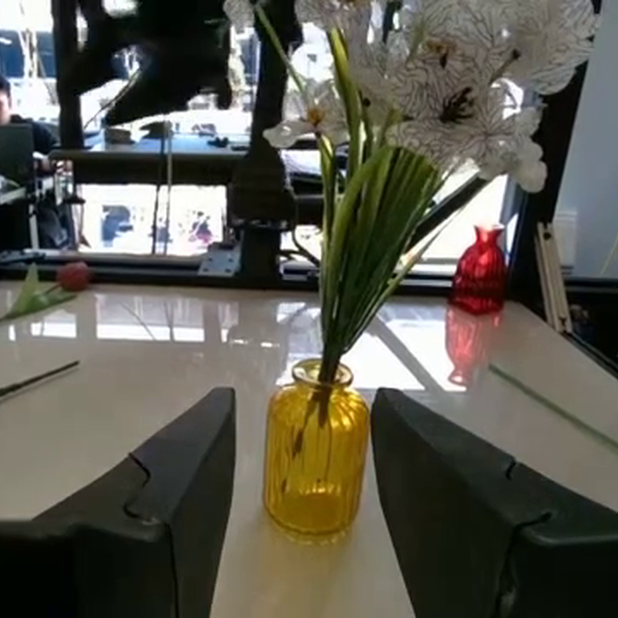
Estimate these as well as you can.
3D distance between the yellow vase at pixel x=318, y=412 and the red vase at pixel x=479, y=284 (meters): 0.52
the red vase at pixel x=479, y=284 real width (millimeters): 65
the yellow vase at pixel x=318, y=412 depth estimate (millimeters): 323
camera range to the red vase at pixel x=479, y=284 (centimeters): 76
